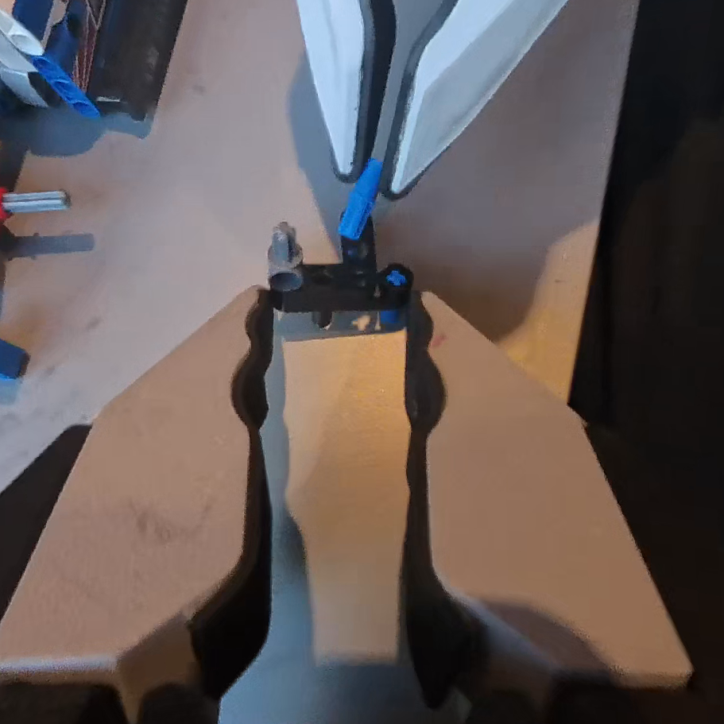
- How far does the camera sit from pixel (573, 5)? In centimetres, please.
- 17.3 cm
- How far into the scene is pixel (245, 52), counting from the camera? In centimetres, please.
- 17.4 cm
- Pixel (448, 715) is how far from the camera? In centimetres, please.
- 13.5 cm
- How far away does pixel (19, 2) sit from the point where this was shot? In centimetres, please.
- 13.5 cm
- Check whether pixel (427, 593) lies at a greater depth than pixel (176, 49).
- no
- How far is pixel (230, 603) from where the picture was taken? In centimetres, please.
- 6.9 cm
